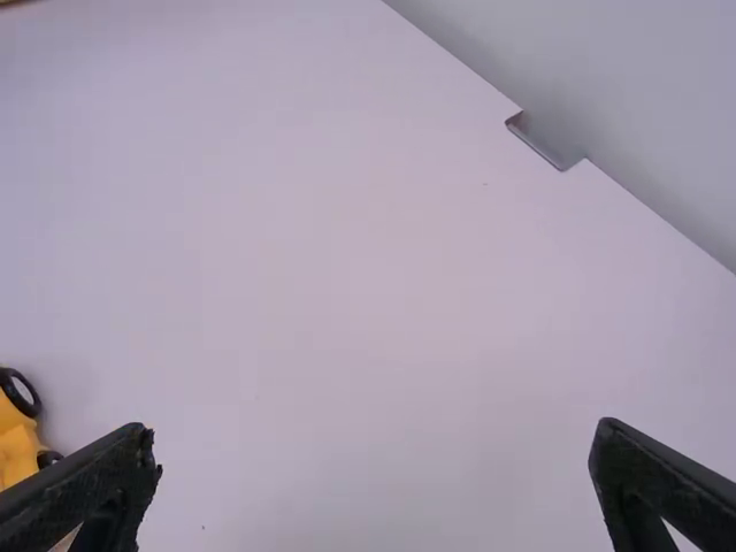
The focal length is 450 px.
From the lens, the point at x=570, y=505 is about 22.8 cm away.
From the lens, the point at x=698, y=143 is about 31.5 cm away.
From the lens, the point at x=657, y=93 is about 32.0 cm away.
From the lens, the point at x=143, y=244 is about 27.6 cm away.
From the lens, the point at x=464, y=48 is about 42.7 cm away.
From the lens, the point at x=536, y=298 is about 28.9 cm away.
